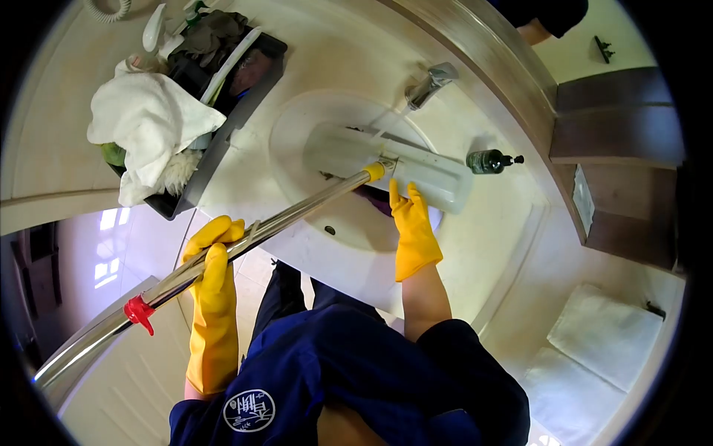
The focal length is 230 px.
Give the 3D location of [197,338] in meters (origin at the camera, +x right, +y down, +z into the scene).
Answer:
(-0.199, 0.163, 0.232)

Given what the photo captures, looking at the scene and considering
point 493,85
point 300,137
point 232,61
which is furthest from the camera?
point 300,137

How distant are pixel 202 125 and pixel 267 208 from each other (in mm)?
232

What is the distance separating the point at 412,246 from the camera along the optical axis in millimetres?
450

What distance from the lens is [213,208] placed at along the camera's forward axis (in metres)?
0.455

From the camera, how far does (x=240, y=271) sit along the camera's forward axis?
3.985ft

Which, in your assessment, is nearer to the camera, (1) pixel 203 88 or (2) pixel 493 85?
(2) pixel 493 85

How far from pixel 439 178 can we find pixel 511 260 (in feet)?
1.373

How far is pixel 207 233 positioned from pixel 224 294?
7.5 cm

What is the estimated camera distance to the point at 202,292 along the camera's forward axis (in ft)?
0.705

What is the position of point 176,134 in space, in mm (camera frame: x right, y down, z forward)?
(-283, -141, 290)

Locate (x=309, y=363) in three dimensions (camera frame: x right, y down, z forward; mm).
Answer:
(-39, 166, 221)

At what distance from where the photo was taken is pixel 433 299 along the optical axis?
37.1cm

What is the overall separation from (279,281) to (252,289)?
54.5cm

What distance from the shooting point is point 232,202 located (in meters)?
0.462

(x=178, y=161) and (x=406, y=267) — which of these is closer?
(x=178, y=161)

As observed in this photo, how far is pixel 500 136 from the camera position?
490 millimetres

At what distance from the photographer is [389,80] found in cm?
49.3

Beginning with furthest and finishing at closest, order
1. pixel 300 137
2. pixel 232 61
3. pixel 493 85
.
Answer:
pixel 300 137 > pixel 232 61 > pixel 493 85

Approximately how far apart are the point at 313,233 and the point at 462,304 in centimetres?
49.7

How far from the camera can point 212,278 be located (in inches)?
8.50

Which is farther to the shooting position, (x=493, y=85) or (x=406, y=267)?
(x=406, y=267)

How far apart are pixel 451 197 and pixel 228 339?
0.537 meters
